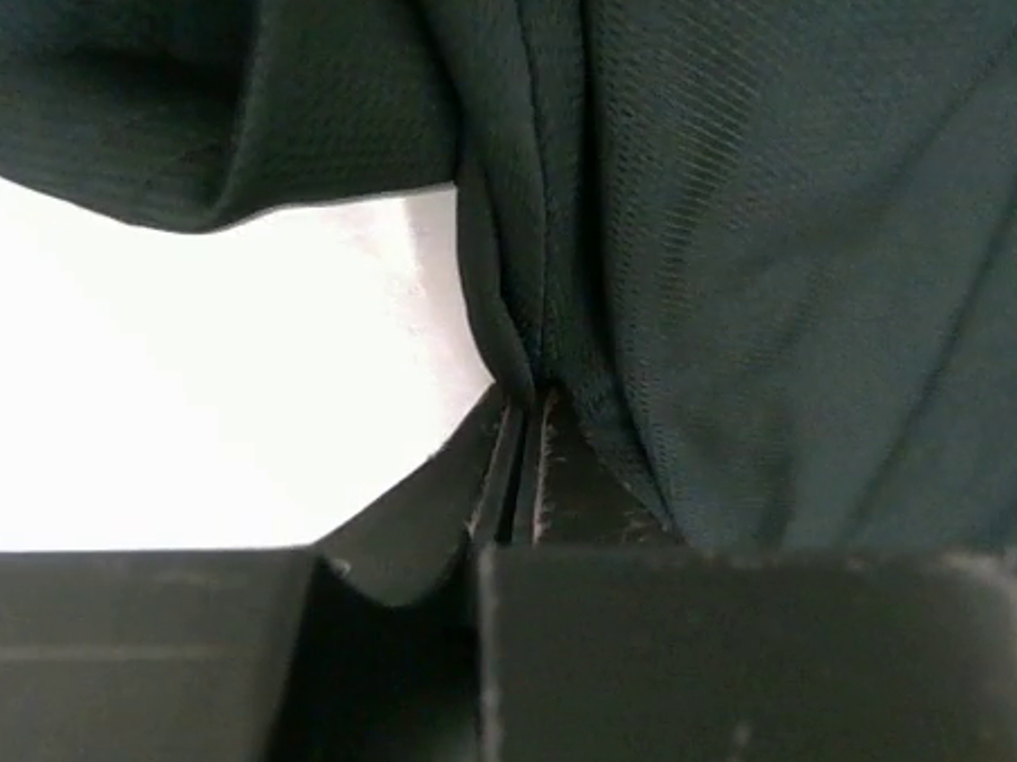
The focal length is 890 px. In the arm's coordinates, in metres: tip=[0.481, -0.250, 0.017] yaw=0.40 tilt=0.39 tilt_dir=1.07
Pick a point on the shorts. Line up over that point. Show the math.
Shorts: at (873, 163)
Where the gripper would land: (530, 405)
Offset right in the image: about 0.054 m
Offset up in the image: about 0.039 m
Image right, in the arm's axes = (cos(yaw), sin(yaw)) = (cos(0.40), sin(0.40)) = (0.921, 0.389)
Image up, in the arm's axes = (-sin(yaw), cos(yaw)) = (-0.389, 0.921)
Move = offset right * image right + offset up * image up = 0.054 * (0.921, 0.389) + 0.039 * (-0.389, 0.921) = (0.035, 0.057) m
New position = tip + move = (0.481, -0.250) + (0.035, 0.057) = (0.516, -0.193) m
Length of the move = sqrt(0.035^2 + 0.057^2) = 0.067 m
Lined up already (within 0.02 m)? 0.067 >= 0.02, so no
